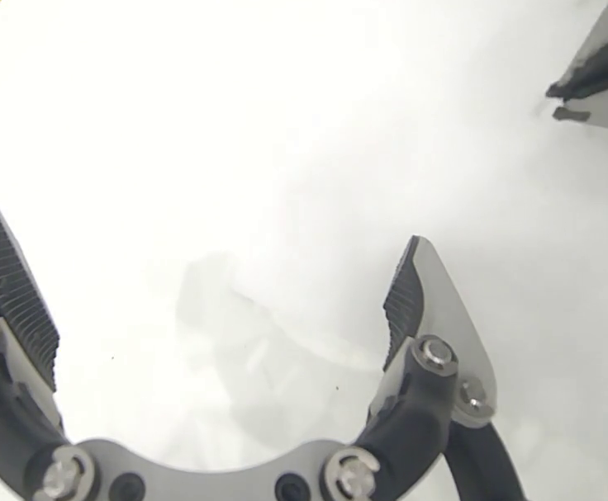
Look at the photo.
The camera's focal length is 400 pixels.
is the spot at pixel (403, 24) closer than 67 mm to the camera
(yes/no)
no

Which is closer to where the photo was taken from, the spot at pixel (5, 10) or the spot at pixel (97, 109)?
the spot at pixel (97, 109)

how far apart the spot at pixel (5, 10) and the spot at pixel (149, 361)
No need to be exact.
about 290 mm

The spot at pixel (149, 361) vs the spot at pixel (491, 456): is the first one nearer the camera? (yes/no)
no

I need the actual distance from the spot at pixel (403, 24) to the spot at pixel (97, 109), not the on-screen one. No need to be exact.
about 168 mm

